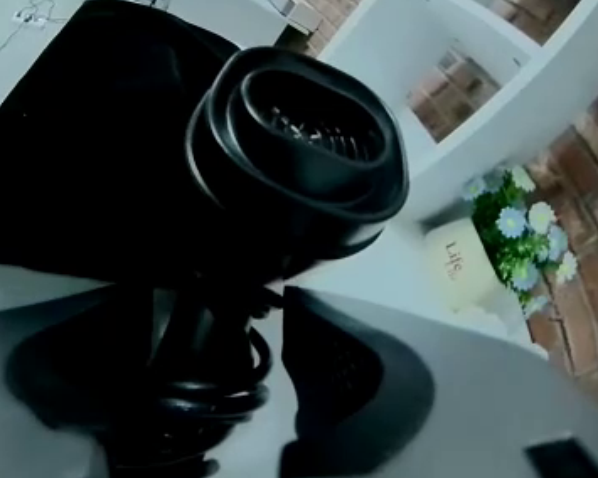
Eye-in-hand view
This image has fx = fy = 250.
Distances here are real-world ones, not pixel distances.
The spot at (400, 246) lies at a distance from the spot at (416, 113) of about 42.3 cm.
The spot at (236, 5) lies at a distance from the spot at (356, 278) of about 98.3 cm.
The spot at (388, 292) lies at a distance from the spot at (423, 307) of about 7.2 cm.
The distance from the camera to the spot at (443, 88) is 52.7 cm.
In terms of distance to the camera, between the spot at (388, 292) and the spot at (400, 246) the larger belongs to the spot at (400, 246).
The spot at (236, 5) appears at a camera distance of 65.3 cm.
